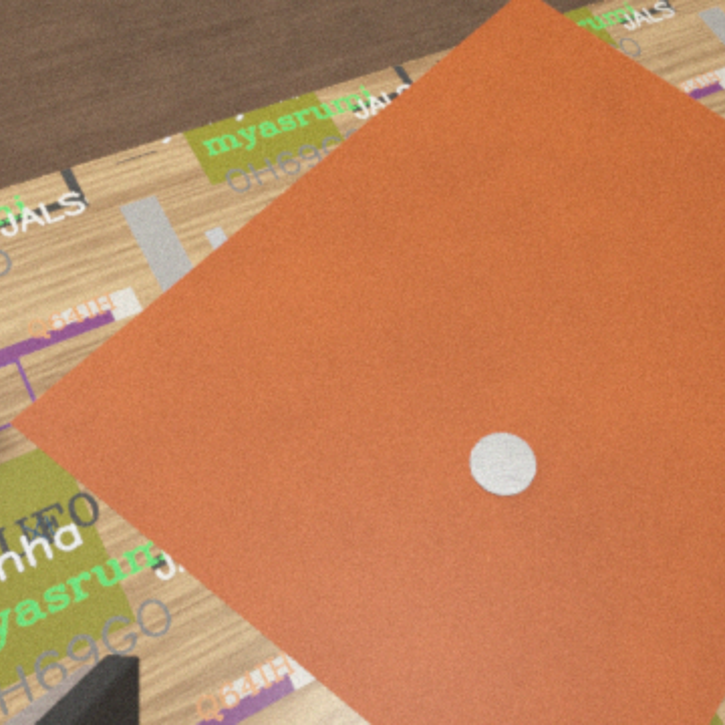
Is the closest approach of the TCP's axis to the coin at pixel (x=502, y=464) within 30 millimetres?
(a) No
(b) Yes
b
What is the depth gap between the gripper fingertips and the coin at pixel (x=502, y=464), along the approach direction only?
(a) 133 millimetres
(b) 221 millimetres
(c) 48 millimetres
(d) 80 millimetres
b
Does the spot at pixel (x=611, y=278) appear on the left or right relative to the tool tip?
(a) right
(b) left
a
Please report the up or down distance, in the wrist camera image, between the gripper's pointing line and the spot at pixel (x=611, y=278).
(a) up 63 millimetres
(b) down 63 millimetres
a
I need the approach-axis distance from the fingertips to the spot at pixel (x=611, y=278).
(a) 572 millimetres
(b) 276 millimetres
b
